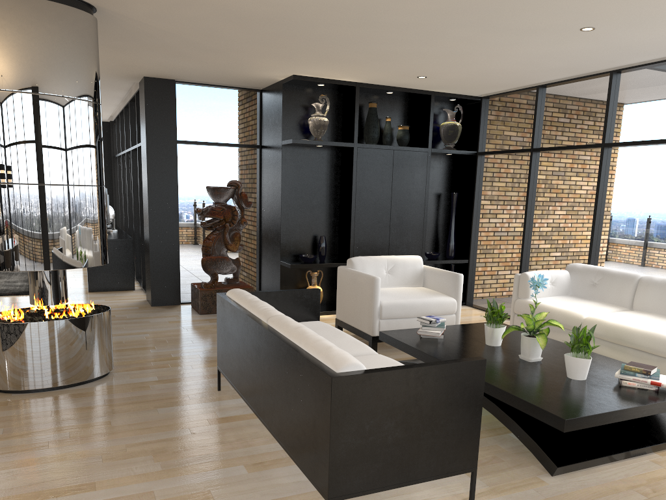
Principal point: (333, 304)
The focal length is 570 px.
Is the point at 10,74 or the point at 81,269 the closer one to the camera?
the point at 10,74

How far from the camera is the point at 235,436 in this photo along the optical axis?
11.6 ft

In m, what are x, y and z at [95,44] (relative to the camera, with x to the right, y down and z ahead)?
(-1.71, -1.87, 4.12)

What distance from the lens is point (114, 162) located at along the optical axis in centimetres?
1178

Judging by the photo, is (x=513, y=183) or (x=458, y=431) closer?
(x=458, y=431)

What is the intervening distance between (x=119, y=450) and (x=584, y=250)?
16.4 feet

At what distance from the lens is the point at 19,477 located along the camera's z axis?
2.98m

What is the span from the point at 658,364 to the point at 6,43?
5.09m

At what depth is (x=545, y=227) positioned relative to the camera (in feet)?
21.6

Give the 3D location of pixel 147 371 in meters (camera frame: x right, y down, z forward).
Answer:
(-1.53, 0.55, 4.73)

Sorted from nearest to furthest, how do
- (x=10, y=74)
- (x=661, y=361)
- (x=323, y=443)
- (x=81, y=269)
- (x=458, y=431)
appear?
(x=323, y=443) < (x=458, y=431) < (x=10, y=74) < (x=661, y=361) < (x=81, y=269)

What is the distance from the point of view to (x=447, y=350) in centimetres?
432

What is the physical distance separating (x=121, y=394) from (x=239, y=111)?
444 cm

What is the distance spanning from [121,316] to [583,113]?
5.54 metres

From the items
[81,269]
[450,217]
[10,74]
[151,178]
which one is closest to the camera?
[10,74]

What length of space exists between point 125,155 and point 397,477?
9.23 metres

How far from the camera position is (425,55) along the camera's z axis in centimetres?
525

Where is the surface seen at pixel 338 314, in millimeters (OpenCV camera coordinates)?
(57, 94, 5937)

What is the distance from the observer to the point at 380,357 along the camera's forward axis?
3.53m

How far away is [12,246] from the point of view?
3.92m

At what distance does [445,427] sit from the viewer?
2.70m

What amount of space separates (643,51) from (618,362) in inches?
107

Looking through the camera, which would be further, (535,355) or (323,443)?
(535,355)
